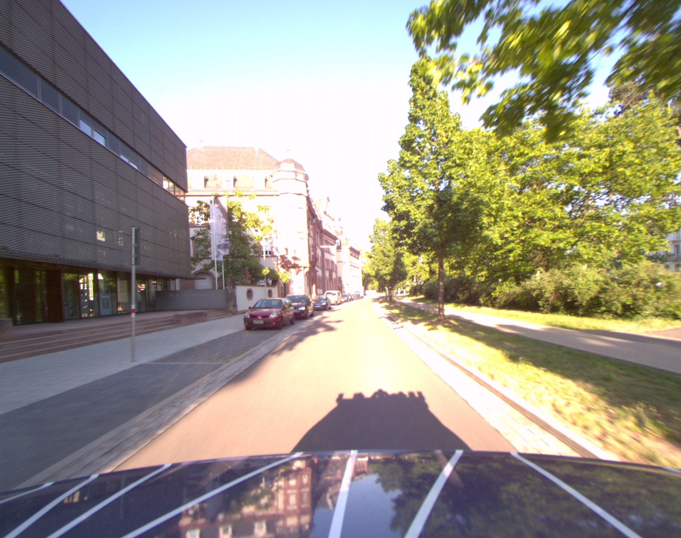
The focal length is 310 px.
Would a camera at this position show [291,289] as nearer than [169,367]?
No

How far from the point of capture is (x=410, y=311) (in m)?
21.2

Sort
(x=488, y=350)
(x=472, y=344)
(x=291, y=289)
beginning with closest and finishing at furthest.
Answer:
1. (x=488, y=350)
2. (x=472, y=344)
3. (x=291, y=289)

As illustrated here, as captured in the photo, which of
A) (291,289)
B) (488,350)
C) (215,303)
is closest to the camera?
(488,350)

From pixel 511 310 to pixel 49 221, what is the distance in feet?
74.4

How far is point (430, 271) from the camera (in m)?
51.9

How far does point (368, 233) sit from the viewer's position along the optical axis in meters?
37.1

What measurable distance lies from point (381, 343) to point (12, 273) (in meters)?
14.7

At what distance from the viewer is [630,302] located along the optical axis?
950 centimetres

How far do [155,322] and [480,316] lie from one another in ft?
54.3

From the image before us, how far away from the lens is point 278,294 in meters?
34.9

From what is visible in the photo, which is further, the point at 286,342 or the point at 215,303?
the point at 215,303

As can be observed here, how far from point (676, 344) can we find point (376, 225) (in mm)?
29301

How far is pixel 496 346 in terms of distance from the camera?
25.8 feet

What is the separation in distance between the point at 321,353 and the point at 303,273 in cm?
3415

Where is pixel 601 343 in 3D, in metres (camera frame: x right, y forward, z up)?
(6.63, 7.44, -1.88)

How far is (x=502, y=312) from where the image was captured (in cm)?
1677

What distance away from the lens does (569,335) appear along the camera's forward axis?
28.7 feet

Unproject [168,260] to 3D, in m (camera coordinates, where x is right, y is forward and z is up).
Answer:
(-12.91, 24.28, 0.56)

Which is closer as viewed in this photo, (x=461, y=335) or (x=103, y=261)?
(x=461, y=335)

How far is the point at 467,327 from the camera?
1177cm

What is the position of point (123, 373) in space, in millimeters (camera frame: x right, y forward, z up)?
(-4828, 6991, -2342)

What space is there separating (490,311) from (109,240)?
2190cm
